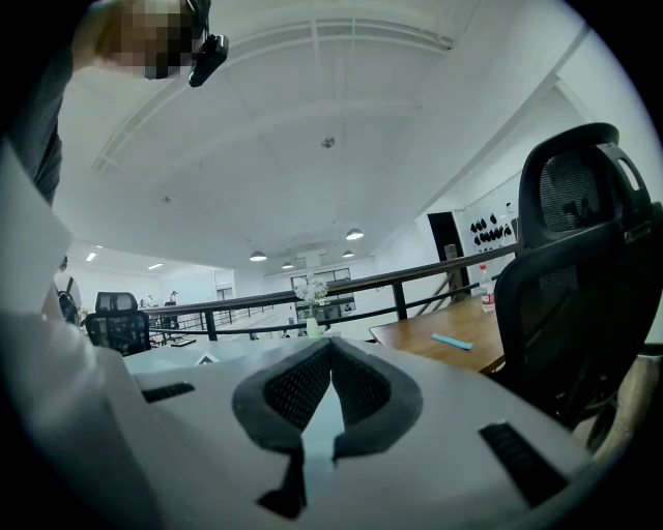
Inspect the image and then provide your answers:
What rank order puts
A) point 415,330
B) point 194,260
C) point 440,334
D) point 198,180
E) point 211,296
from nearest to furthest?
point 440,334
point 415,330
point 198,180
point 194,260
point 211,296

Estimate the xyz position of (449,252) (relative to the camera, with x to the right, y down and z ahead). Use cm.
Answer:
(198.3, -18.2, 228.3)

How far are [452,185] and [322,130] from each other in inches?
88.94

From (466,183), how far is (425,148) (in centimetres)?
192.5

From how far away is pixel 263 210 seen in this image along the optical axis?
3.749 metres

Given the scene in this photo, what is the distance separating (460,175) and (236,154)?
11.654ft

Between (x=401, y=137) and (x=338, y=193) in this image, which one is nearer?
(x=401, y=137)

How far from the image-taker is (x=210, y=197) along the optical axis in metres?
2.746

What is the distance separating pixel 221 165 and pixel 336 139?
83.70 inches

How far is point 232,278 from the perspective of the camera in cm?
543.9

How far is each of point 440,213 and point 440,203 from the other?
0.289 meters

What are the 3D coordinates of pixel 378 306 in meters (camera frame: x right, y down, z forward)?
(0.659, 0.627, 2.115)

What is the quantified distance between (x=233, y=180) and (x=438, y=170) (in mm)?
3682

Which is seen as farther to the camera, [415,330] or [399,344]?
[415,330]

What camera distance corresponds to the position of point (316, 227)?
200.43 inches

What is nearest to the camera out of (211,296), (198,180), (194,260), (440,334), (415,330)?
(440,334)

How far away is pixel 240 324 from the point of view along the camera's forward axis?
485.4cm

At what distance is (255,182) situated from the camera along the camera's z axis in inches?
112.70

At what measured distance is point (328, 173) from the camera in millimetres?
3105

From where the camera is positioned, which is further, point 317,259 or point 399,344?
point 317,259

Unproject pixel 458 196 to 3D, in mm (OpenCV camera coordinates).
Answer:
(3306, -1748, 3246)

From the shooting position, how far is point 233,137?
182.0 centimetres

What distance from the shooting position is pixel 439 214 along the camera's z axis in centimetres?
353.5
